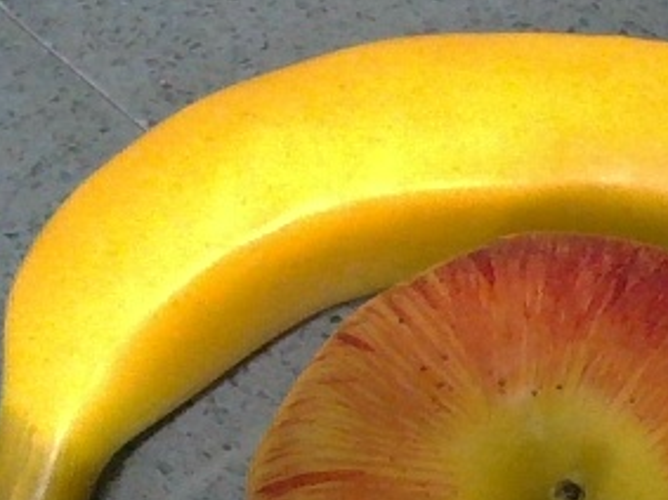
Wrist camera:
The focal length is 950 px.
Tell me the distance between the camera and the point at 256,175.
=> It's roughly 150 mm from the lens.
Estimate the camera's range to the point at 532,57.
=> Roughly 149 mm.
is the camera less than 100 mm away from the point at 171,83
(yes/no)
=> No.
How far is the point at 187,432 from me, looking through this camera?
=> 165 mm or so.
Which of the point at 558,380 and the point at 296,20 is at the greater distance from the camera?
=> The point at 296,20 is further.
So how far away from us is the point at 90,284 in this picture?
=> The depth is 150 mm.
